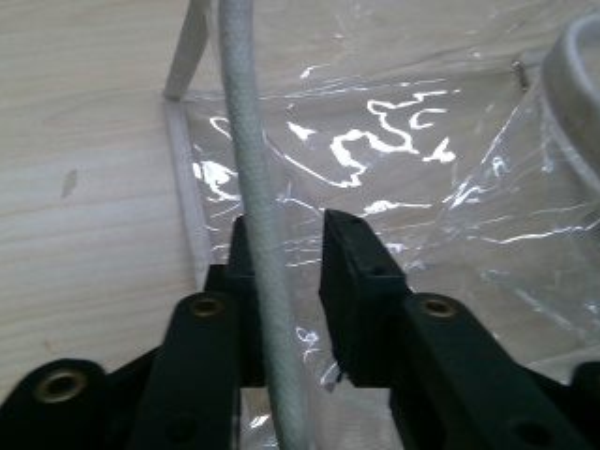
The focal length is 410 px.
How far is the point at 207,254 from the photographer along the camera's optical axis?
0.679ft

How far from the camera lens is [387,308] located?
3.15 inches

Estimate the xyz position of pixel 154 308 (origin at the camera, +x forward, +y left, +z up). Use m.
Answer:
(0.194, 0.071, -0.041)

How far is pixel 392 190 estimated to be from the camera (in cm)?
24.3

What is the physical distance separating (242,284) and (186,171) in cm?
15.3

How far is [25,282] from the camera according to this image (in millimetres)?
184

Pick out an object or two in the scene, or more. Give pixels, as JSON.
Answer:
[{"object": "white rim cord", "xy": [255, 188]}]

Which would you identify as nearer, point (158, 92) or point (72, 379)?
point (72, 379)

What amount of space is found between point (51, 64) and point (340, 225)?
216 mm

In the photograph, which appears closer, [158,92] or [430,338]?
[430,338]

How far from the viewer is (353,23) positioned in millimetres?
280

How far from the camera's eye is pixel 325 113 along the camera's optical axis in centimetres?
25.1

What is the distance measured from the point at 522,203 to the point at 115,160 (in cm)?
24.0

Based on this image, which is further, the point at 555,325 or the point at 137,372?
the point at 555,325

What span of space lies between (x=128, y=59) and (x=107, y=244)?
0.377ft

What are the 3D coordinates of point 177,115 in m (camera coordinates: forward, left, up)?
(0.229, 0.071, 0.063)

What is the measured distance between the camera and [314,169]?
237mm

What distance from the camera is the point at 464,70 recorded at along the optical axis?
0.286 meters
